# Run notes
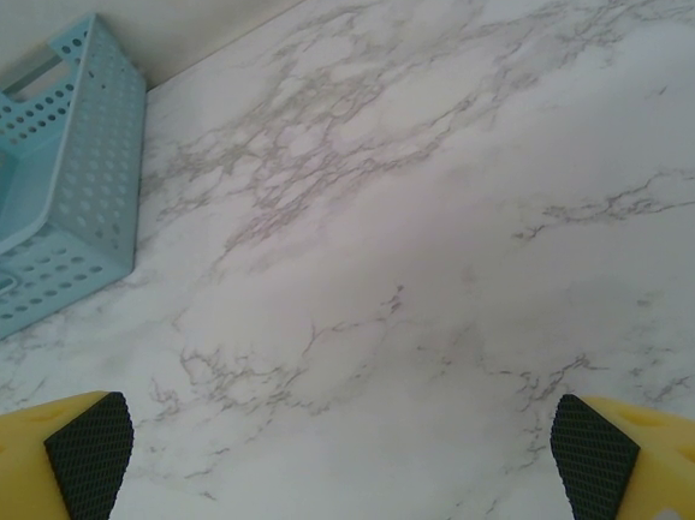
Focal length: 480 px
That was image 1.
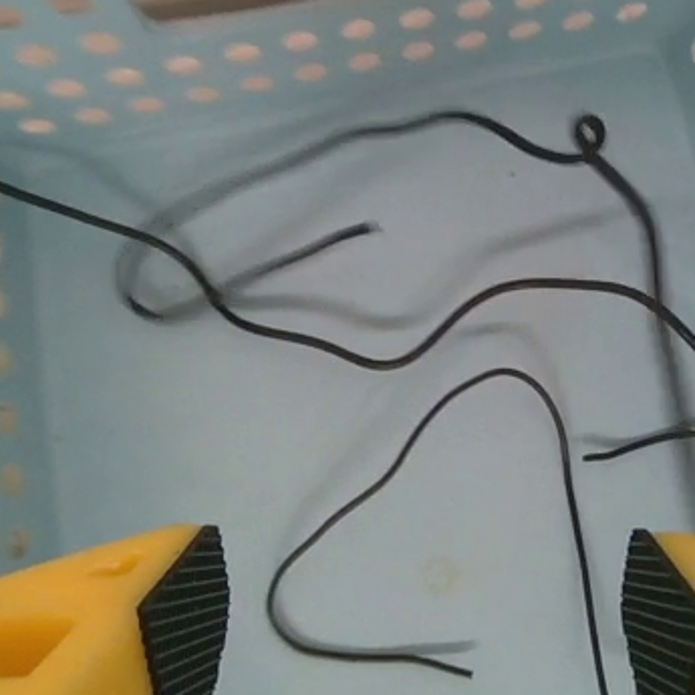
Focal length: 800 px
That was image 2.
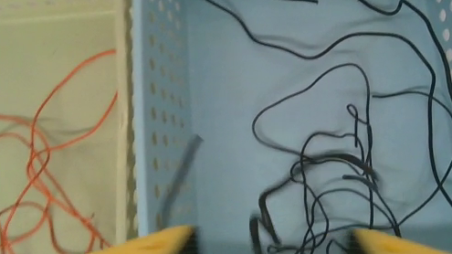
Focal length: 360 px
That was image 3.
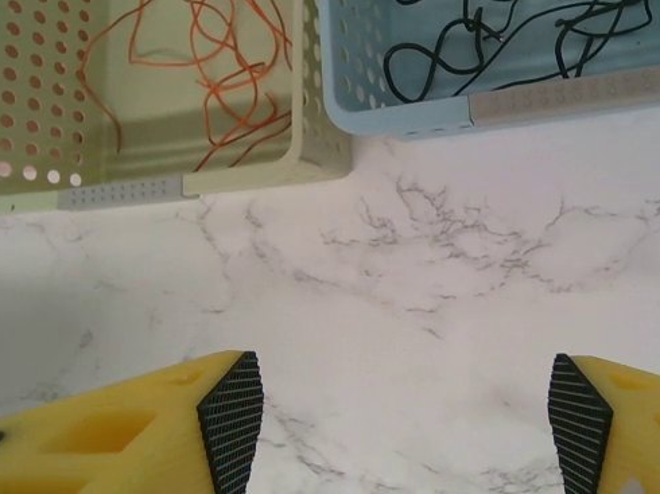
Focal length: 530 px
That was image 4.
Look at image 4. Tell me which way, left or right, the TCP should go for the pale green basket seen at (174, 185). left
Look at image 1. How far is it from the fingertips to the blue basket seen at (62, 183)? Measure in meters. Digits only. 0.301
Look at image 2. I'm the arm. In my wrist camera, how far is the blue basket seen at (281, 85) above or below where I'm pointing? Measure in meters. 0.022 up
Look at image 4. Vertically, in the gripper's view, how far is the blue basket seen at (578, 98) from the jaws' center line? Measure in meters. 0.009 up
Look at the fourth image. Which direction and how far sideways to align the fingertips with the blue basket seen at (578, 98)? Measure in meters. 0.067 right
